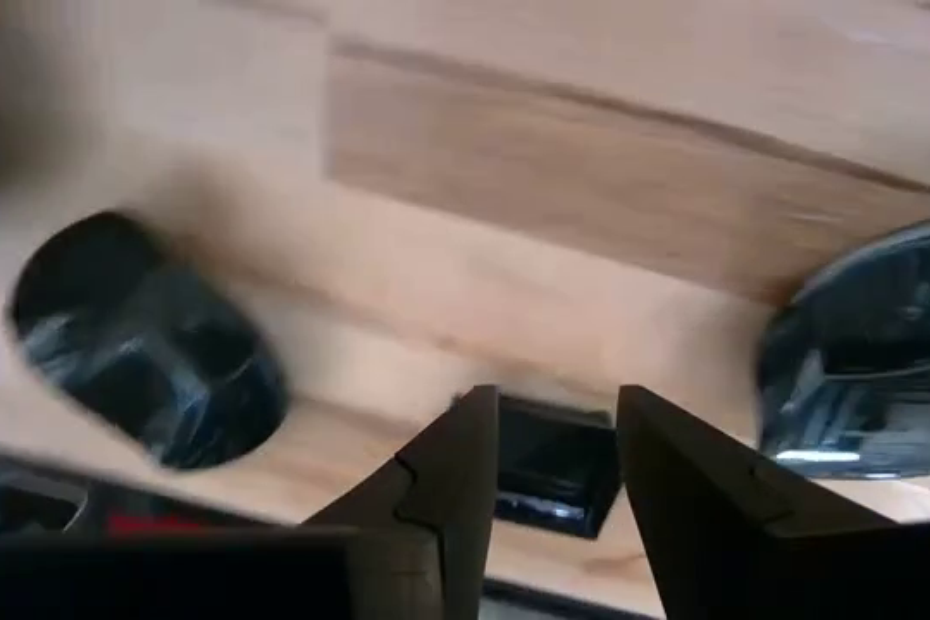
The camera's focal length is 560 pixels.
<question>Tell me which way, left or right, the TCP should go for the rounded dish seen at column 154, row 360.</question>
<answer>From what I can see, left.</answer>
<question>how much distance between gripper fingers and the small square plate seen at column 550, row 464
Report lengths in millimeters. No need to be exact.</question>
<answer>It's 99 millimetres.</answer>
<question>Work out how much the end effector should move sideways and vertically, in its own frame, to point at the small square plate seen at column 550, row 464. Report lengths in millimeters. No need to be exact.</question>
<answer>It's 3 millimetres right and 67 millimetres down in the gripper's frame.</answer>
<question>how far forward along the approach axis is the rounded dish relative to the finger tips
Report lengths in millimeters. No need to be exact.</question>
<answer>Still 58 millimetres.</answer>
